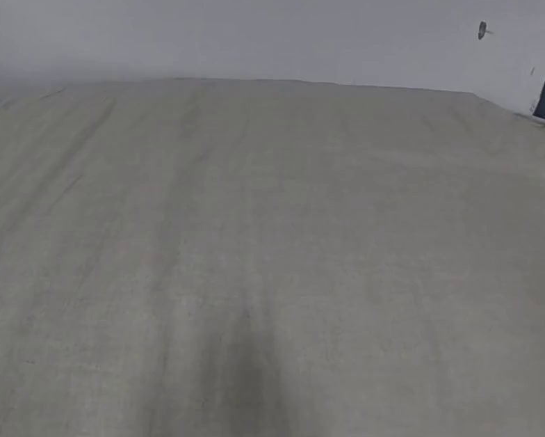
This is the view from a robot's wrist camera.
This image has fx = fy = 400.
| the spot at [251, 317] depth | 27 centimetres |
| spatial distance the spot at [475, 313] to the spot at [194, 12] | 80 centimetres |
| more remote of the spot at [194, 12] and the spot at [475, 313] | the spot at [194, 12] |
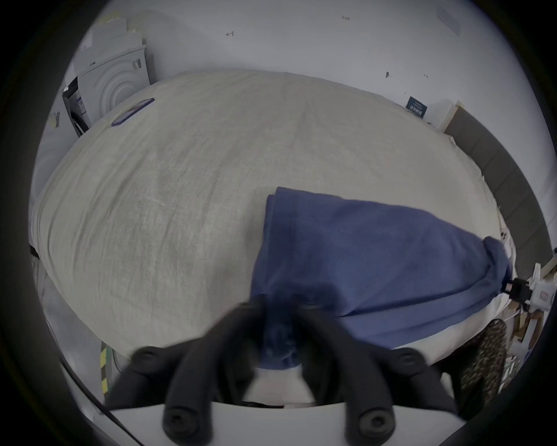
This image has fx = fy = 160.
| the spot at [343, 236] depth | 16 centimetres |
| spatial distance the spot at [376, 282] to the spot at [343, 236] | 6 centimetres |
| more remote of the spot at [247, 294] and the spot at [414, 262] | the spot at [414, 262] |
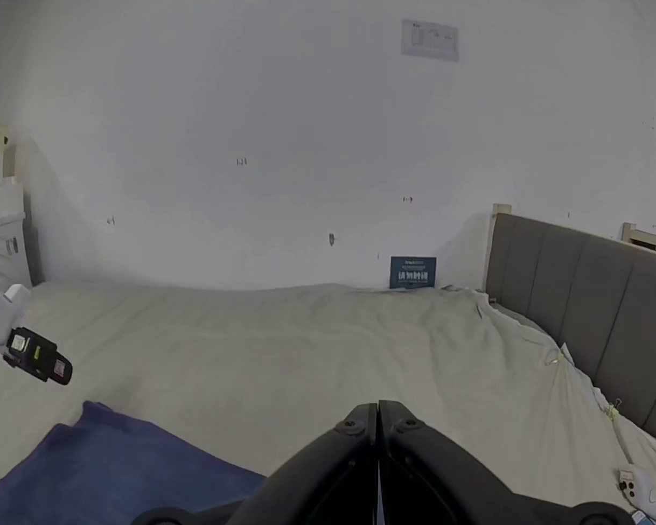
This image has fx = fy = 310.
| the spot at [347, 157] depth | 106 centimetres |
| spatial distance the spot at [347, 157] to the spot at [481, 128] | 53 centimetres |
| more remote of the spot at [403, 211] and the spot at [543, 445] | the spot at [403, 211] |
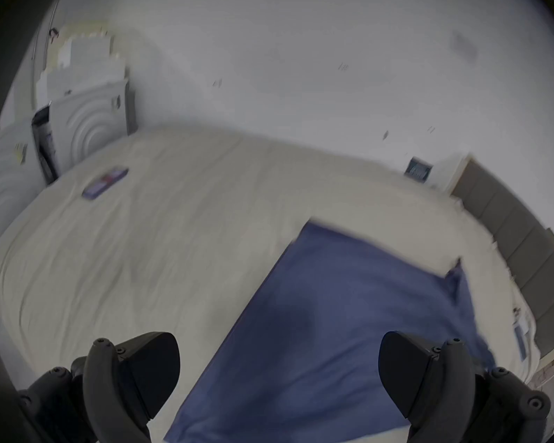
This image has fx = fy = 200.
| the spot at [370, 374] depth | 22 centimetres |
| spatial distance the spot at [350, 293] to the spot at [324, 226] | 18 centimetres |
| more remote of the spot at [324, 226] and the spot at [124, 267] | the spot at [324, 226] |
